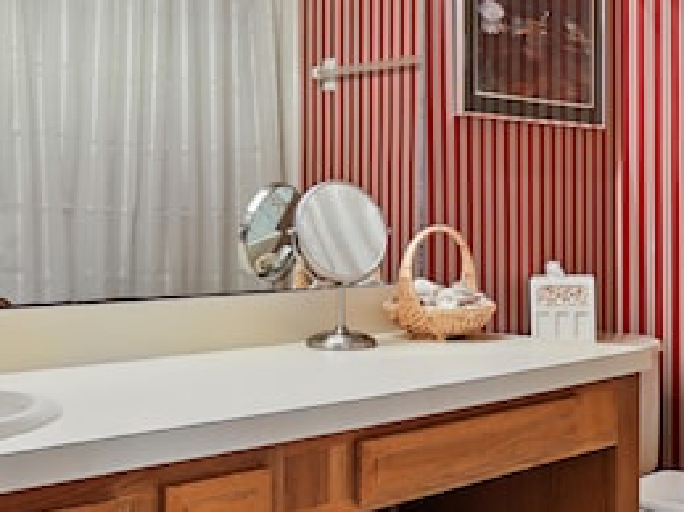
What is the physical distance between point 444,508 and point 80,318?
100 cm

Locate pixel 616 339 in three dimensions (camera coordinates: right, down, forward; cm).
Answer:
(74, 22, 288)

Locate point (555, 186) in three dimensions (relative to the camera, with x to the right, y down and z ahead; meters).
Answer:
(0.58, -0.19, 2.89)

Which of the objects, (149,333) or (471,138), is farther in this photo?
(471,138)

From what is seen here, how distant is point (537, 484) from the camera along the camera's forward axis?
221cm

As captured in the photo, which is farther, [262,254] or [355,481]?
[262,254]

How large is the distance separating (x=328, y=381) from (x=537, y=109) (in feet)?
4.43

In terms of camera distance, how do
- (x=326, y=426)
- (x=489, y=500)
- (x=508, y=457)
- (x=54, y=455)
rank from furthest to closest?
(x=489, y=500), (x=508, y=457), (x=326, y=426), (x=54, y=455)

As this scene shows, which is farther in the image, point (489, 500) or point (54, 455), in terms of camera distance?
point (489, 500)

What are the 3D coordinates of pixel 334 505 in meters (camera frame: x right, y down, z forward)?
(-0.01, 0.36, 1.55)

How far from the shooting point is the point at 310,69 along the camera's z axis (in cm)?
224

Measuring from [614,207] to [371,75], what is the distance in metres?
1.07

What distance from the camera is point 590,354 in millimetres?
2024

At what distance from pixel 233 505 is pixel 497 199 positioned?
1.51m

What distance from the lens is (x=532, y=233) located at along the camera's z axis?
9.21 feet

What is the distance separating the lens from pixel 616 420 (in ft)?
6.86

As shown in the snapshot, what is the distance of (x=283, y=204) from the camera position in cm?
219

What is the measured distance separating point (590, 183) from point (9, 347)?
1.83 m

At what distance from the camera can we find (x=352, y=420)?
5.02 ft

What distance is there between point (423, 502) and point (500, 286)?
0.60 m

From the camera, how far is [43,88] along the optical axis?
182 centimetres

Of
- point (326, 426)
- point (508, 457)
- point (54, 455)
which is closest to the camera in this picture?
point (54, 455)

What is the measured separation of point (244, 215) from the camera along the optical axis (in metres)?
2.13
